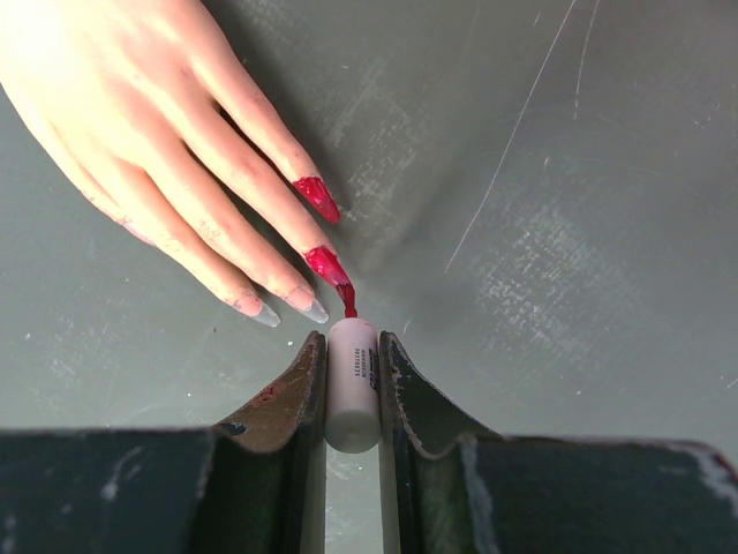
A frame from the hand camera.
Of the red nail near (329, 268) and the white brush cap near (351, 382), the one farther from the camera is the red nail.
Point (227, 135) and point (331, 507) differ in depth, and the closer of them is point (227, 135).
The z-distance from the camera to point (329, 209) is 0.167 metres.
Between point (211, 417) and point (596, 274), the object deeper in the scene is point (211, 417).
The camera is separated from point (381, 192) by 0.178 metres.
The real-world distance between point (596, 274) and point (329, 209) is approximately 0.106 metres.
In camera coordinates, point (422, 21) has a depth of 0.157 metres.
